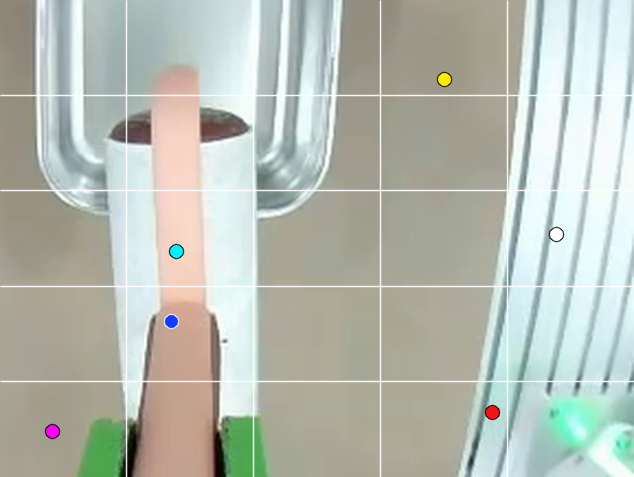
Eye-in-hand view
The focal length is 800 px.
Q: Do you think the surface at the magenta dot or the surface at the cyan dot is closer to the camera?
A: The surface at the cyan dot.
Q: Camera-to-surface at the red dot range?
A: 65.0cm.
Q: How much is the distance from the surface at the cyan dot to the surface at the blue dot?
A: 2.0cm.
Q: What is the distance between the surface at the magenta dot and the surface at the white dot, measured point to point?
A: 40.9cm.
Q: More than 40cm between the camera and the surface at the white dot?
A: Yes.
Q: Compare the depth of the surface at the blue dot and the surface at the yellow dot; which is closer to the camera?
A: The surface at the blue dot.
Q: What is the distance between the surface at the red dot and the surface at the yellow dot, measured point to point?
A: 33.7cm.
